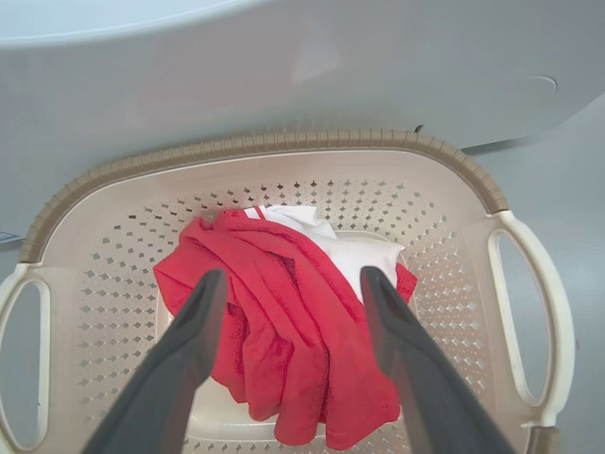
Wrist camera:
How far is the basket at pixel (261, 142) from me, looking through this camera? Roughly is fine.
Answer: 21cm.
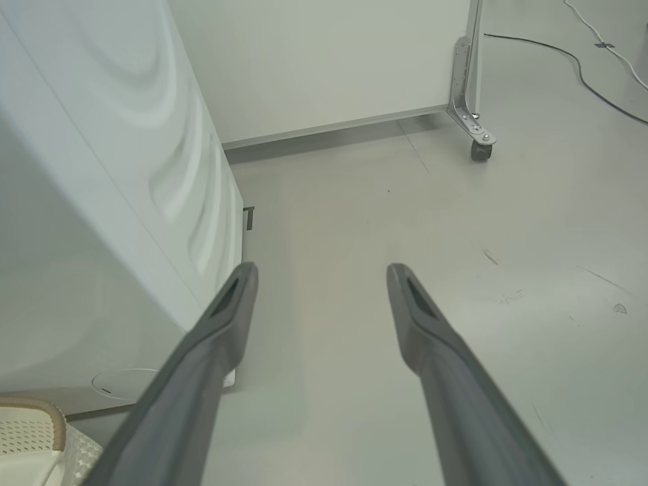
How far is the pale panel at pixel (316, 60) from me, looking through this camera? Roughly is fine.
Answer: 76cm.
